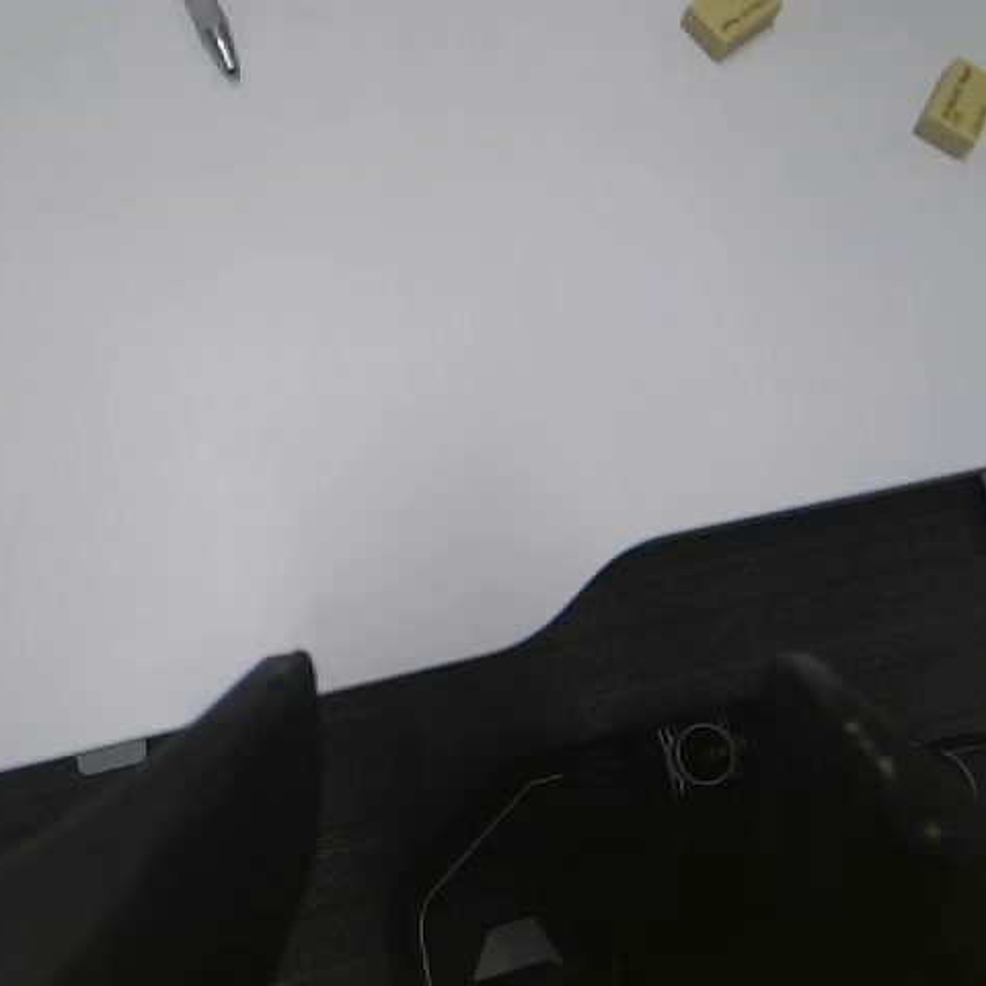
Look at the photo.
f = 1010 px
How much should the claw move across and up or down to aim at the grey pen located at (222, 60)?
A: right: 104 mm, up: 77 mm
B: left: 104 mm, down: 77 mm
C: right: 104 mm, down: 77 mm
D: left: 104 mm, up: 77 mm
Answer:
D
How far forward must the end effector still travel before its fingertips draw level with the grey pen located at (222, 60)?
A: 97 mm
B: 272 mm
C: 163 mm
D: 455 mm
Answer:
B
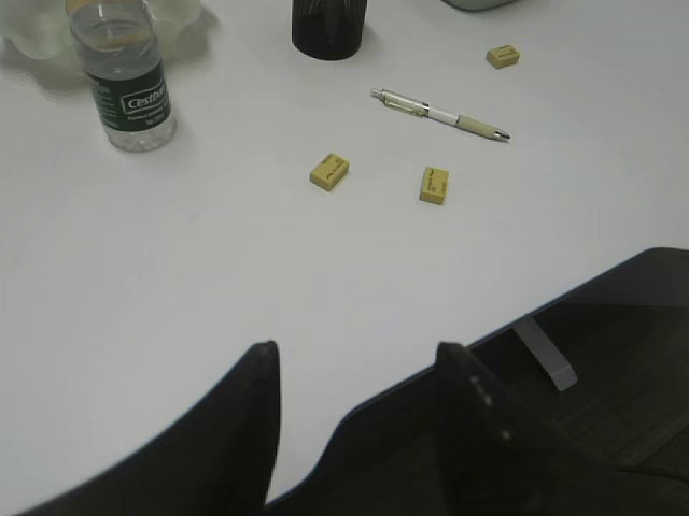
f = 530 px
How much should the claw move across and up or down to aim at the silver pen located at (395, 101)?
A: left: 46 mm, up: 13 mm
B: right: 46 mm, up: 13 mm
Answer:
B
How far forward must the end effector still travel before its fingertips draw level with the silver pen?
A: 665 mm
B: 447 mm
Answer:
B
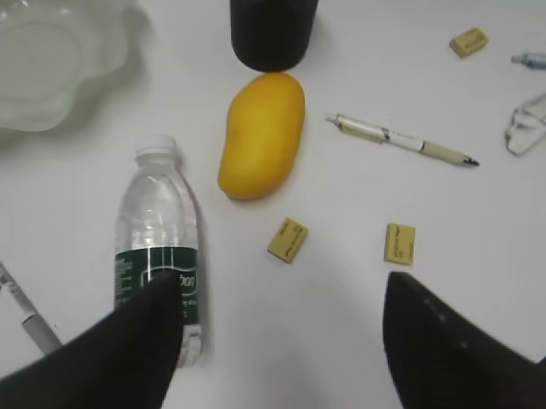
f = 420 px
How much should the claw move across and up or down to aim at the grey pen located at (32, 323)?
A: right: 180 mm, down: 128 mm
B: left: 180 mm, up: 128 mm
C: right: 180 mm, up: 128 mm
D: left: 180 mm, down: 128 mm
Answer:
D
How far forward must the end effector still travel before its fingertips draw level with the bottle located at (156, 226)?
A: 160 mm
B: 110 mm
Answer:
A
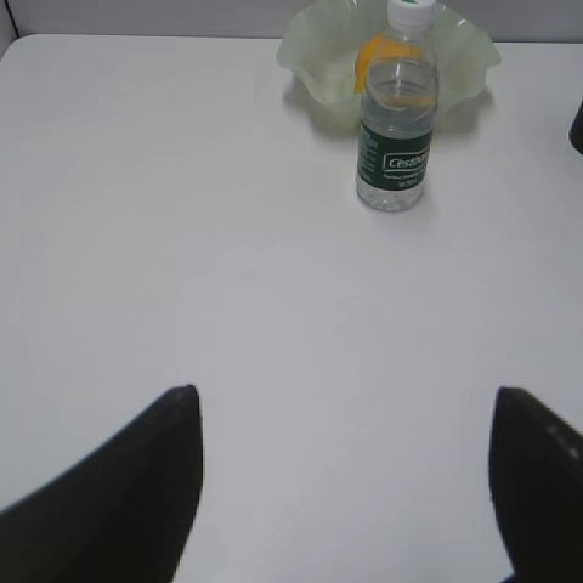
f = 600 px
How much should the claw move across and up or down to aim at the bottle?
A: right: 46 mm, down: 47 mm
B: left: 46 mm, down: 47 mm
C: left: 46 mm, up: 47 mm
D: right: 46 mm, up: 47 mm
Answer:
D
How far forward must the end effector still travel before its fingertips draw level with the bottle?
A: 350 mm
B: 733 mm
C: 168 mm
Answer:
A
